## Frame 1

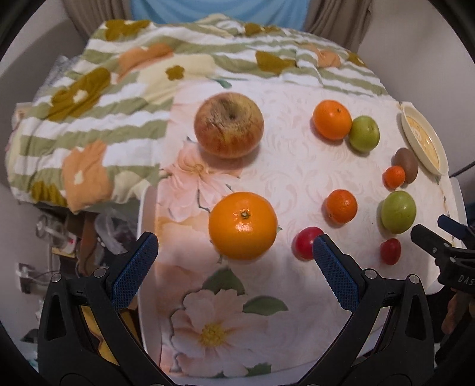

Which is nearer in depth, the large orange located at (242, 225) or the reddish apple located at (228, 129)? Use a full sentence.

Between the large orange located at (242, 225) and the reddish apple located at (228, 129), the one that comes first in depth is the large orange.

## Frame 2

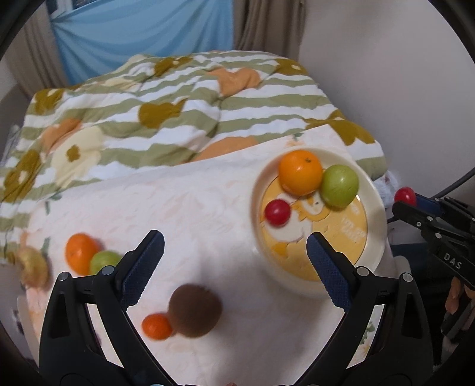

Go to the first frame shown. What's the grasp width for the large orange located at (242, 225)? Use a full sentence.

To fit around the large orange located at (242, 225), the fingers should spread 56 mm.

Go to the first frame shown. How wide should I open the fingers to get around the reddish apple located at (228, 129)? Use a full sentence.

The breadth of the reddish apple located at (228, 129) is about 68 mm.

